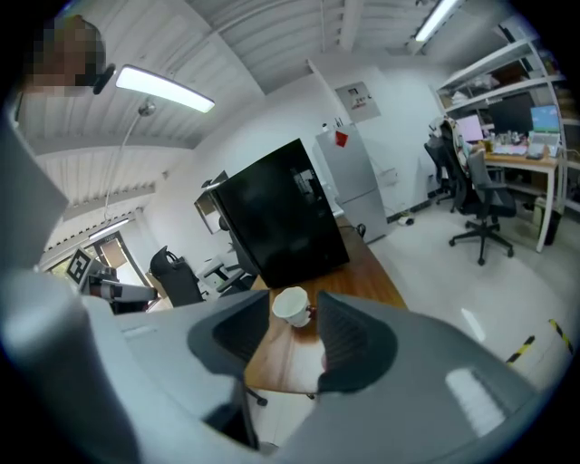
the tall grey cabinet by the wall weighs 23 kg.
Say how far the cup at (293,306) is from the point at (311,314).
7 centimetres
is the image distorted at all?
yes, strong fisheye distortion
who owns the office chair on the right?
can't tell from the photo
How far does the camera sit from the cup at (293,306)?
39 centimetres
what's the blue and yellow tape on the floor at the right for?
the tape on the floor is actually black and yellow, and the photo doesn't show what it's for.
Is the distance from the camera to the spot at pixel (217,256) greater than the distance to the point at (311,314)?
yes
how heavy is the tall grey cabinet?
23 kg
